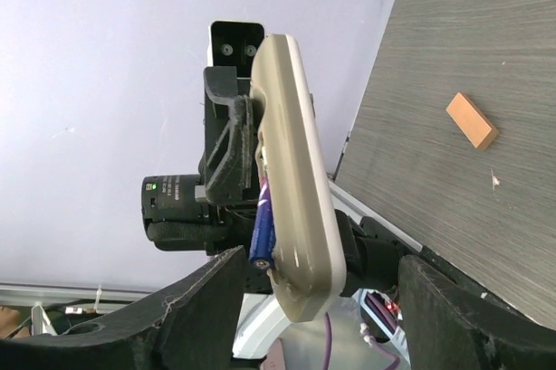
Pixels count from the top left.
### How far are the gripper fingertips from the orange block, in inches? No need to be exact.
13 inches

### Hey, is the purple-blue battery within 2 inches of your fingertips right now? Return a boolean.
true

